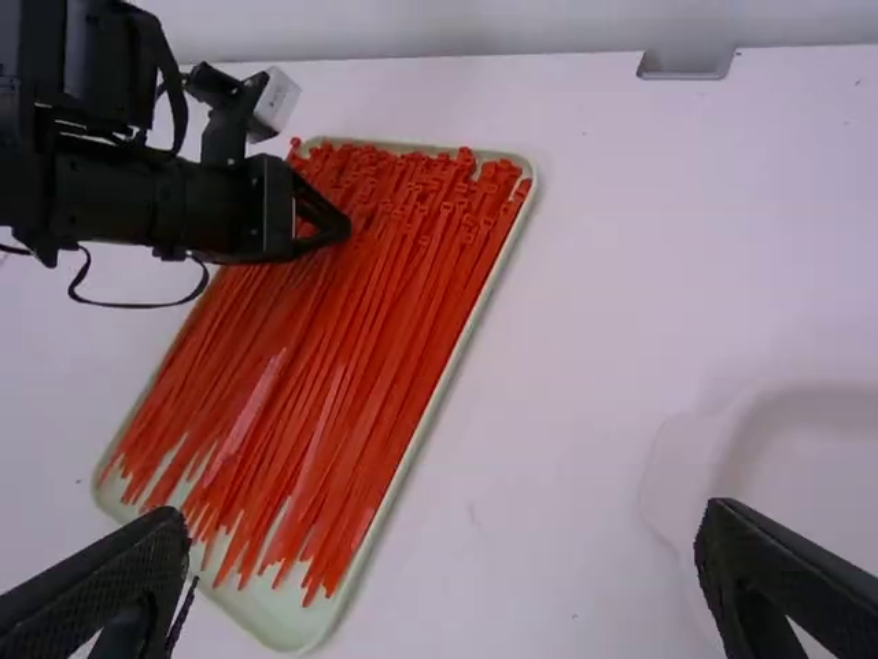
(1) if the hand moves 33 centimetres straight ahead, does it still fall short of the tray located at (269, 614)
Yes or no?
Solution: no
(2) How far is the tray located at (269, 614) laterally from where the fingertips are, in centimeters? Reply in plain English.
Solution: Approximately 10.8 centimetres to the left.
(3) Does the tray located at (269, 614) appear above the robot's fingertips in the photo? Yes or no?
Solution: No.
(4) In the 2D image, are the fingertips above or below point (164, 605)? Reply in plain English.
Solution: In the 2D image, the fingertips are above point (164, 605).
